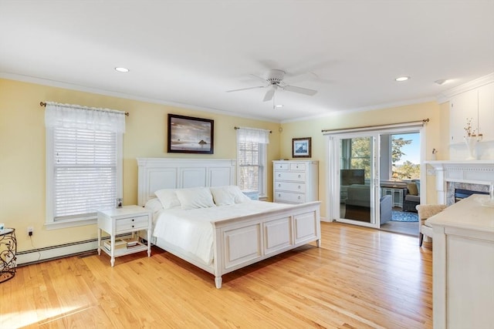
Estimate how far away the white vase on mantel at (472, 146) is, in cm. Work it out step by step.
Opposite edges: (473, 134), (473, 159)
Actual size ~ 36.3 cm
Size in pixels = 159 - 134 = 25 px
Focal length ~ 260 px
Distance from the camera = focal length * actual size / size in pixels = 260 * 36.3 / 25 = 377.5 cm
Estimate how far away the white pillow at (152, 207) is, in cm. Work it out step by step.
Opposite edges: (148, 199), (158, 212)
Actual size ~ 25.6 cm
Size in pixels = sqrt((158 - 148)**2 + (212 - 199)**2) = 16 px
Distance from the camera = focal length * actual size / size in pixels = 260 * 25.6 / 16 = 416.0 cm
